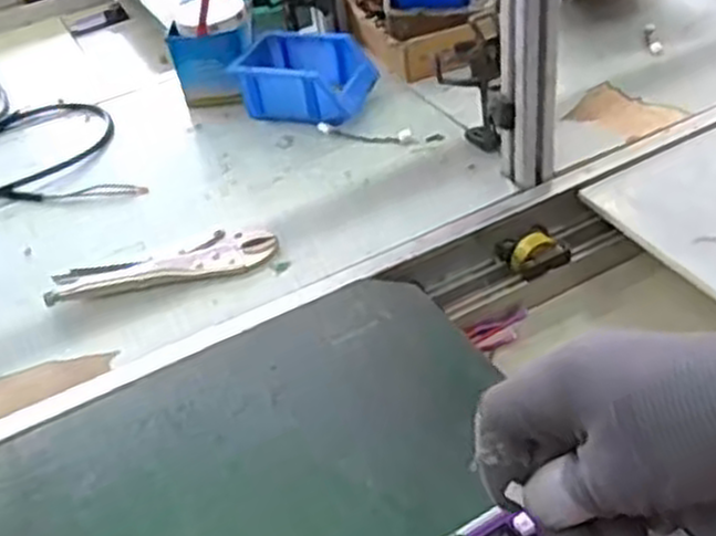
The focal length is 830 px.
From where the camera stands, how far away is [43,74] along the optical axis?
4.573 ft

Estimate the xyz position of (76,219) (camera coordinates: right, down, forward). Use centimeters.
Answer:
(-30.4, -5.3, 89.9)

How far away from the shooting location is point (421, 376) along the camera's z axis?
0.671 m

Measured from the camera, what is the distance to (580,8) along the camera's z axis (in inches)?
44.92

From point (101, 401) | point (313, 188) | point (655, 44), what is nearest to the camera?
point (101, 401)

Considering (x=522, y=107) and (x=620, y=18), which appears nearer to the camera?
(x=522, y=107)

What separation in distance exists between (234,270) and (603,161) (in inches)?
15.94

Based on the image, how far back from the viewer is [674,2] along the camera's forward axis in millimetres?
1127

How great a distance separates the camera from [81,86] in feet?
4.511

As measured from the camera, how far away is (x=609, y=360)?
0.299m

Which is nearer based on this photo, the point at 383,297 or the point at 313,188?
the point at 383,297

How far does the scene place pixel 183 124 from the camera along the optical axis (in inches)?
40.35

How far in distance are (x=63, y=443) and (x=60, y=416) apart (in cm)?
3.0

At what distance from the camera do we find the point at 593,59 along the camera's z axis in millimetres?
1058

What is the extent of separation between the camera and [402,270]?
2.680ft

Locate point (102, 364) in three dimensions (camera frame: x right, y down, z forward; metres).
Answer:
(-0.219, 0.082, 0.717)

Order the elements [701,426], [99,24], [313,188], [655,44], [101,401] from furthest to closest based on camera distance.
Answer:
[99,24]
[655,44]
[313,188]
[101,401]
[701,426]

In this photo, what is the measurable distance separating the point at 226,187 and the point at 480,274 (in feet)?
0.985

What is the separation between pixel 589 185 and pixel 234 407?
1.406 ft

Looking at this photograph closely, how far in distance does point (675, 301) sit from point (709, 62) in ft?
1.304

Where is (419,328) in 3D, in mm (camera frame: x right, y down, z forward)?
(53, 52, 708)

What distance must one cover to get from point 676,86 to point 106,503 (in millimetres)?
795

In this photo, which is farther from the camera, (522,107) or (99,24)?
(99,24)
